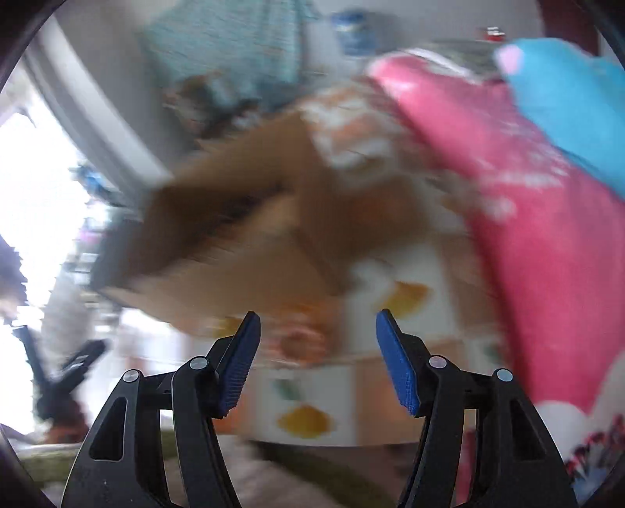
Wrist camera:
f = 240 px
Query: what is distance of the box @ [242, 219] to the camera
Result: approximately 0.323 m
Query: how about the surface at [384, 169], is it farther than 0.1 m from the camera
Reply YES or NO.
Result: YES
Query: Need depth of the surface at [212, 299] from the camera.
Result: approximately 0.210 m
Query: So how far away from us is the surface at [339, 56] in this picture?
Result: approximately 1.304 m
